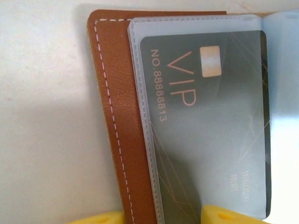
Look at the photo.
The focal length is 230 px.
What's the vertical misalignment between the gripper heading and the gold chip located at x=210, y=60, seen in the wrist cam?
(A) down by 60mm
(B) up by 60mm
(B) up by 60mm

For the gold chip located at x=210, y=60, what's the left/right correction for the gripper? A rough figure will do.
right by 18mm

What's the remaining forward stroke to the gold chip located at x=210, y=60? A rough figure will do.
18mm

